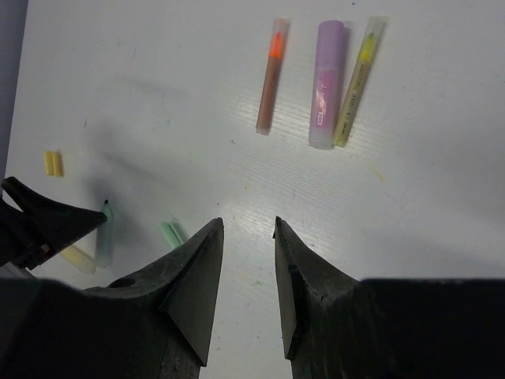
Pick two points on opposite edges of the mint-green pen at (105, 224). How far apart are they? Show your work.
Actual size ≈ 10.6 cm
Opposite edges: (102, 267), (108, 200)
Apparent size = sqrt((108 - 102)^2 + (267 - 200)^2) = 67 px
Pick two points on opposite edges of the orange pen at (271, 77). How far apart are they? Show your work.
Actual size ≈ 12.2 cm
Opposite edges: (262, 134), (282, 18)
Apparent size = sqrt((282 - 262)^2 + (134 - 18)^2) = 118 px
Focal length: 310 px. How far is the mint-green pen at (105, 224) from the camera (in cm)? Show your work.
Depth = focal length * actual size / apparent size = 310 * 10.6 / 67 = 49.0 cm
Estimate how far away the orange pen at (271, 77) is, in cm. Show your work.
Depth = focal length * actual size / apparent size = 310 * 12.2 / 118 = 32.1 cm
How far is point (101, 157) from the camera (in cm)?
47.0
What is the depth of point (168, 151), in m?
0.406
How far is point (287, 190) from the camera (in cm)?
33.1
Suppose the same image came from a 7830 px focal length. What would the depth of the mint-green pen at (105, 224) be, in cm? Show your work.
Depth = focal length * actual size / apparent size = 7830 * 10.6 / 67 = 1238.8 cm
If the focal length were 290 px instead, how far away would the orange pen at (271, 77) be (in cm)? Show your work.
Depth = focal length * actual size / apparent size = 290 * 12.2 / 118 = 30.0 cm
